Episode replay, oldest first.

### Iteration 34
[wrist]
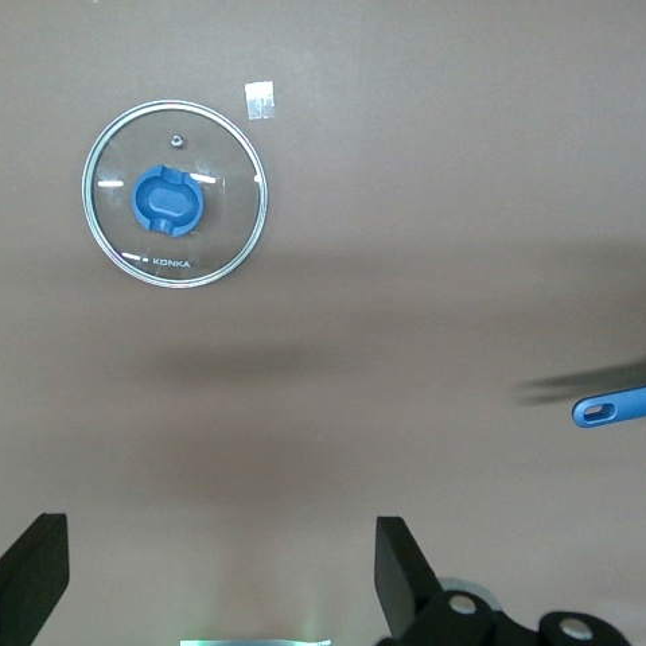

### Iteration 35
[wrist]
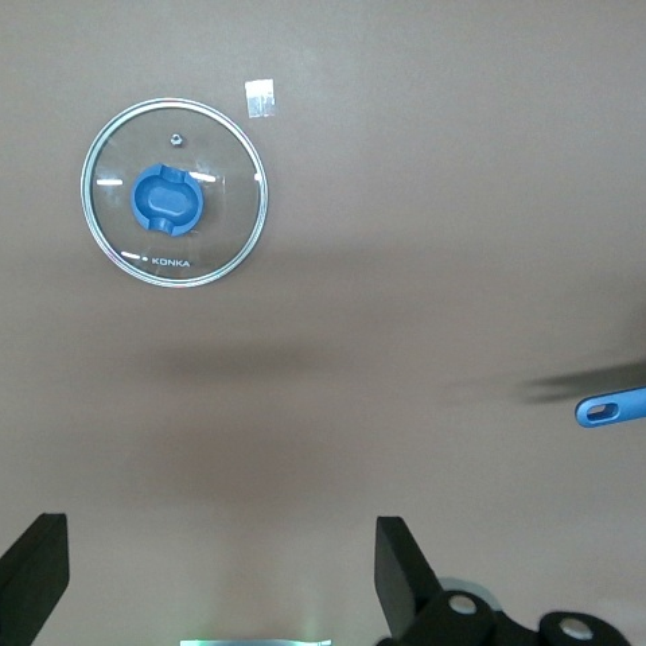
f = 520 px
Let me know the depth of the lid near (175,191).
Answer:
approx. 44.7 centimeters
